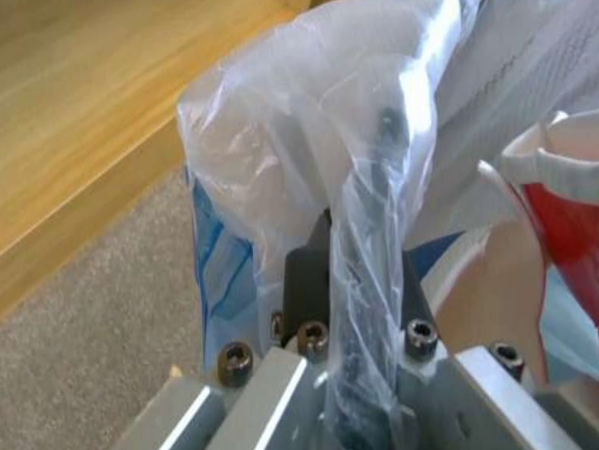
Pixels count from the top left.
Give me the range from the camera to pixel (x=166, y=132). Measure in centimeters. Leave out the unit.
46.2
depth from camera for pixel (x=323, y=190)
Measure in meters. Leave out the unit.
0.127
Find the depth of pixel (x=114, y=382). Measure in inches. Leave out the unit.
16.1
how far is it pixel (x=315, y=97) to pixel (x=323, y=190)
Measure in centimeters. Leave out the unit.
2.5
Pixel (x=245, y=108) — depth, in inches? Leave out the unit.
5.5
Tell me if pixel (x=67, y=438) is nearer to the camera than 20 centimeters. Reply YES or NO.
NO
